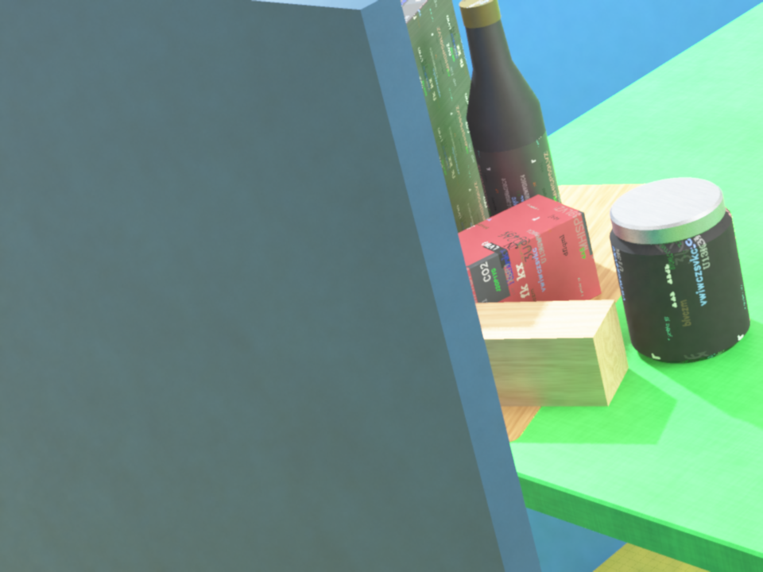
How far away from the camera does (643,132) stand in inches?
67.56

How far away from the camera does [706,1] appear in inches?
94.50

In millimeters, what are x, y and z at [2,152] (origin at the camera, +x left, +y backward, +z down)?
(197, -953, -69)

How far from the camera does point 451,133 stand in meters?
1.514

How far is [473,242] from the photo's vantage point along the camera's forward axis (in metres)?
1.410

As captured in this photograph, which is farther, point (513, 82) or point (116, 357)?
point (513, 82)

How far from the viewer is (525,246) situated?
1.393 metres

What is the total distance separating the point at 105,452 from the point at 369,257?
337 millimetres

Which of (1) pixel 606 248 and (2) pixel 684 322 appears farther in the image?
(1) pixel 606 248

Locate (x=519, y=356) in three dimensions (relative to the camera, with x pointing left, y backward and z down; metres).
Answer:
(-0.097, -1.297, 0.050)

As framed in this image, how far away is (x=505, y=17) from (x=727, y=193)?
0.663 metres

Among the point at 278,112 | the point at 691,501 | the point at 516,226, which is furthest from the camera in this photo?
the point at 516,226

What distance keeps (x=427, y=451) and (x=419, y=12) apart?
0.731m

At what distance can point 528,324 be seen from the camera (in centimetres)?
130.4

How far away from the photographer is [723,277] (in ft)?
4.233

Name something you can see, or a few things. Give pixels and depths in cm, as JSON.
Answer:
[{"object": "block", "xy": [554, 352], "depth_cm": 128.3}, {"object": "bottle", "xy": [504, 117], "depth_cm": 143.5}]

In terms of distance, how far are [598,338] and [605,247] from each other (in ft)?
0.828

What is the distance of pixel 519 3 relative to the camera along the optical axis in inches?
85.30
